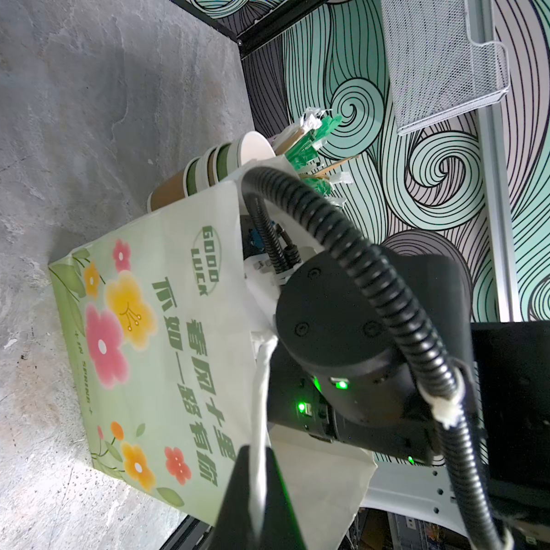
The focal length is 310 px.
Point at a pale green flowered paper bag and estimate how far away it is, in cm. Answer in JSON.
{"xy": [149, 289], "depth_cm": 19.0}
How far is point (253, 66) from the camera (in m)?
0.73
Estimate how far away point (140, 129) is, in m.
0.43
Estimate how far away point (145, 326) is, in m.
0.21
